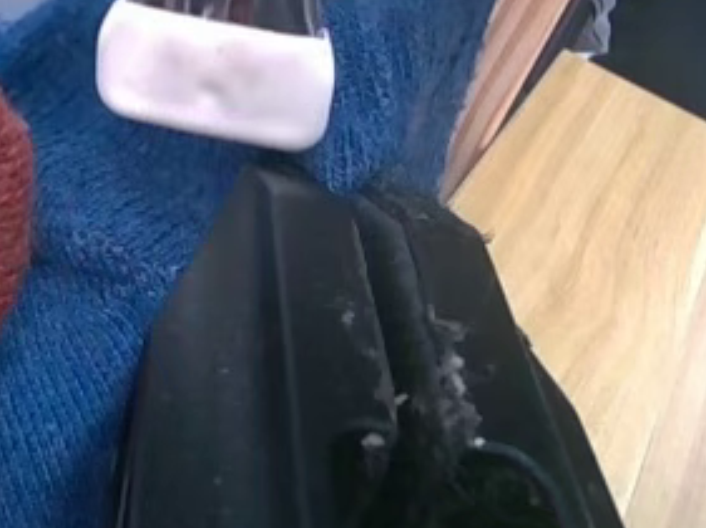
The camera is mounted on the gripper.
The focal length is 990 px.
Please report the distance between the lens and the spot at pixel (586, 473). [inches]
2.6
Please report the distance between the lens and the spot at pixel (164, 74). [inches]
3.2
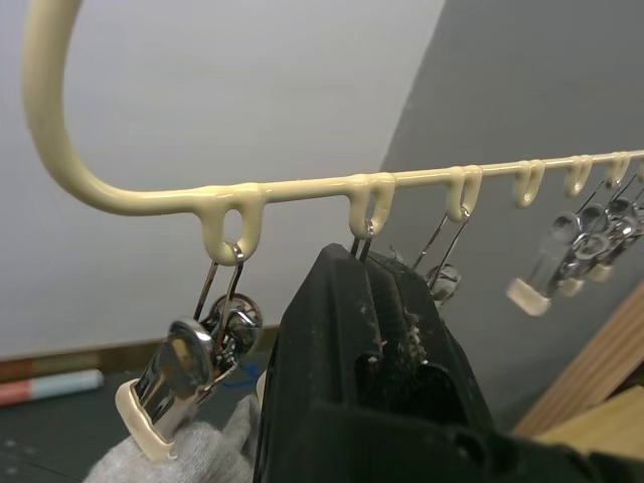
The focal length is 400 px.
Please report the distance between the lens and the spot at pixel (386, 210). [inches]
4.1
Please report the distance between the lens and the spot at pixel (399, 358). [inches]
2.6
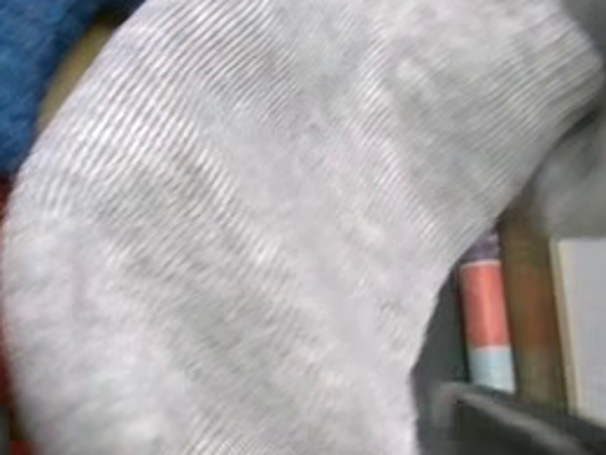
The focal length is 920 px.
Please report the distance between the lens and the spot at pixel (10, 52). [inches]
5.0
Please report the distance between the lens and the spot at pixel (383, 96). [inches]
6.8
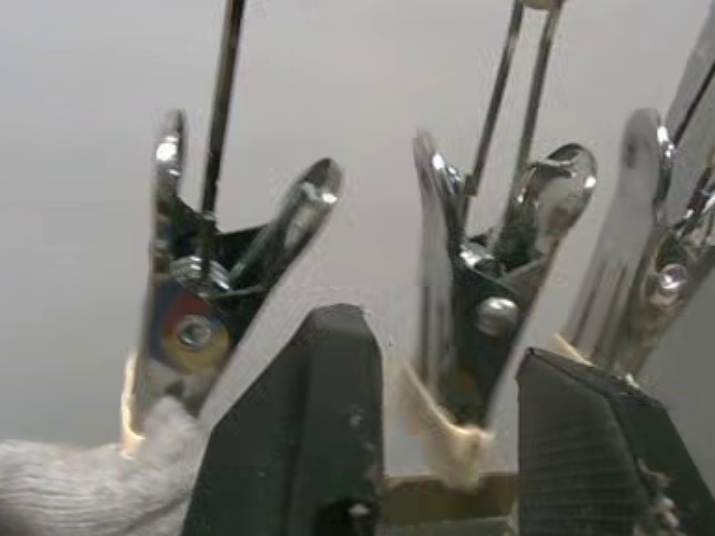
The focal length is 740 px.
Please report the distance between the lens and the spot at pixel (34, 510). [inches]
3.8
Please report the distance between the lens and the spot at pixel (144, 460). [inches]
3.8
